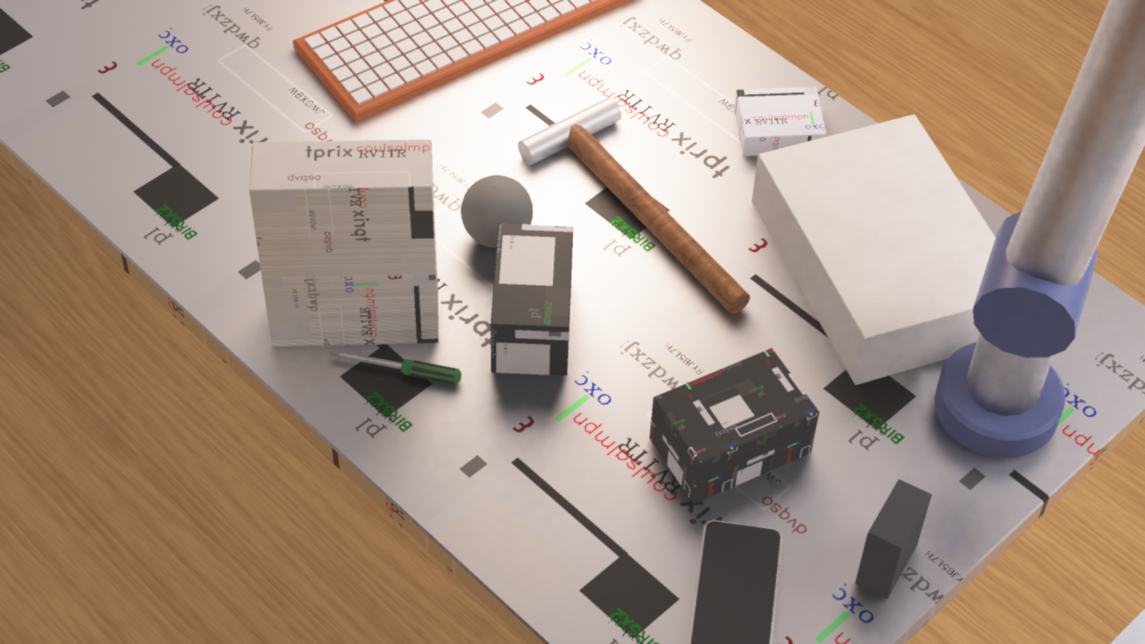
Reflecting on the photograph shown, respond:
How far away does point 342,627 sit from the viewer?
2.550 metres

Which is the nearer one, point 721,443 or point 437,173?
point 721,443

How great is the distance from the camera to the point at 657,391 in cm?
185.1

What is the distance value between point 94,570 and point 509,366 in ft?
3.167

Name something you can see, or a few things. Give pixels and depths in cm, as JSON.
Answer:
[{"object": "box", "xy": [877, 243], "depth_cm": 187.8}]

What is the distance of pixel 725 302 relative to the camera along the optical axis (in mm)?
1899

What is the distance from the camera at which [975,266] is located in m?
1.863

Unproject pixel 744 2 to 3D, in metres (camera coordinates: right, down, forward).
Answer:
(0.280, -0.520, 3.298)

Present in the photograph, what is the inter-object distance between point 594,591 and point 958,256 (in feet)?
1.543

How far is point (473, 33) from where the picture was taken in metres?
2.118

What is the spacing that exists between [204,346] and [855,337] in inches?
49.48

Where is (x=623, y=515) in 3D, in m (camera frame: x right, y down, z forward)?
(0.044, 0.168, 1.765)

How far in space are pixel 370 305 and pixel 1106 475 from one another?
128.7 cm

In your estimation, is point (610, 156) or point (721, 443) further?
point (610, 156)

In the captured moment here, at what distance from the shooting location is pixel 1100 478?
8.930 feet

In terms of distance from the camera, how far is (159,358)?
9.219 ft

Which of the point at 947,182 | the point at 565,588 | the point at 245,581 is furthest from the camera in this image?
the point at 245,581

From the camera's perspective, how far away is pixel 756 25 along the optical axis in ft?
10.705
